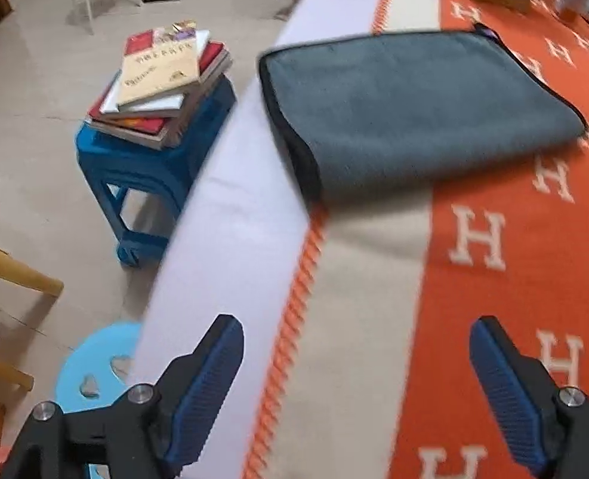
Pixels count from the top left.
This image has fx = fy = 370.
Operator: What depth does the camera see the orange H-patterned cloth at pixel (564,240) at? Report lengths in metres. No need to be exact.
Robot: It's about 0.25 m away.
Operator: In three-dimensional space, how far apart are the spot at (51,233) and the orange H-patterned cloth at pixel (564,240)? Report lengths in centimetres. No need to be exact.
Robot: Close to 138 cm.
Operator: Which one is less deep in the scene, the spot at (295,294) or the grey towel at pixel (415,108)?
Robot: It's the spot at (295,294).
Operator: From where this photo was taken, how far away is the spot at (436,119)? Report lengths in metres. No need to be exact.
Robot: Approximately 0.28 m.
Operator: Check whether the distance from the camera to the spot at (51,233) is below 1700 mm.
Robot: Yes.
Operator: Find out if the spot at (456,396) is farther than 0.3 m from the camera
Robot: No.
